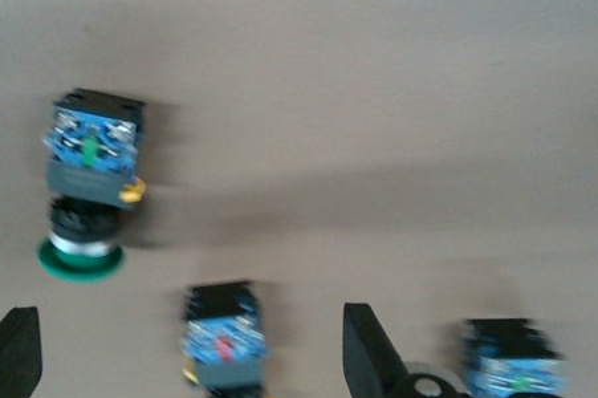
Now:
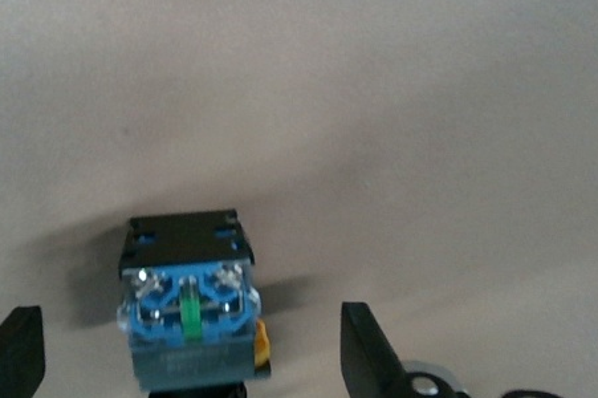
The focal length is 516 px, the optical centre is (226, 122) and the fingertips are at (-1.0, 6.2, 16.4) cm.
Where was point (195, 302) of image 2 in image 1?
[94, 142]
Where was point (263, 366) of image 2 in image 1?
[129, 203]
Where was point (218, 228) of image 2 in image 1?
[125, 106]
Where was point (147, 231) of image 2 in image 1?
[80, 95]
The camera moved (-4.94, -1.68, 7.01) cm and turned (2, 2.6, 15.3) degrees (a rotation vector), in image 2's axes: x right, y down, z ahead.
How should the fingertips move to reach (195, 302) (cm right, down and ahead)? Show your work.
Same point in image 1: (94, 142)
Lens distortion: small
With the camera's turn undone = (94, 142) rotated by (-2, -2.6, -15.3) degrees = (81, 198)
Parallax in x = 81 − 195 = -114 px
Pixels from centre = 81 − 226 = -145 px
Depth = (focal length × move right − pixels from centre × move ahead) ÷ parallax = (516 × (-4.94) − (-145) × 7.01) ÷ (-114) = (-2549.04 − (-1016.45)) ÷ (-114) = -1532.59 ÷ (-114) = 13.4 cm
Right of the camera = (x − centre x) × depth ÷ focal length = (195 − 226) × 13.4 ÷ 516 = -0.8 cm
Down from the camera = (y − centre y) × depth ÷ focal length = (302 − 122) × 13.4 ÷ 516 = 4.7 cm
Offset = (right, down, depth) − fingertips = (-0.8, 4.7, 13.4) − (-1.0, 6.2, 16.4) = (0.2, -1.5, -3.0) cm
Between the fingers? maybe
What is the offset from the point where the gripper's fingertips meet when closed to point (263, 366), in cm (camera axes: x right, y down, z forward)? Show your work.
Same point in image 1: (129, 203)
Lens distortion: small
With the camera's turn undone = (129, 203) rotated by (-2, -2.6, -15.3) degrees = (132, 248)
Parallax in x = 132 − 263 = -131 px
Pixels from centre = 132 − 226 = -94 px
Depth = (focal length × move right − pixels from centre × move ahead) ÷ parallax = (516 × (-4.94) − (-94) × 7.01) ÷ (-131) = (-2549.04 − (-658.94)) ÷ (-131) = -1890.1 ÷ (-131) = 14.4 cm
Right of the camera = (x − centre x) × depth ÷ focal length = (263 − 226) × 14.4 ÷ 516 = 1.0 cm
Down from the camera = (y − centre y) × depth ÷ focal length = (366 − 122) × 14.4 ÷ 516 = 6.8 cm
Offset = (right, down, depth) − fingertips = (1.0, 6.8, 14.4) − (-1.0, 6.2, 16.4) = (2.0, 0.6, -2.0) cm
Between the fingers? maybe
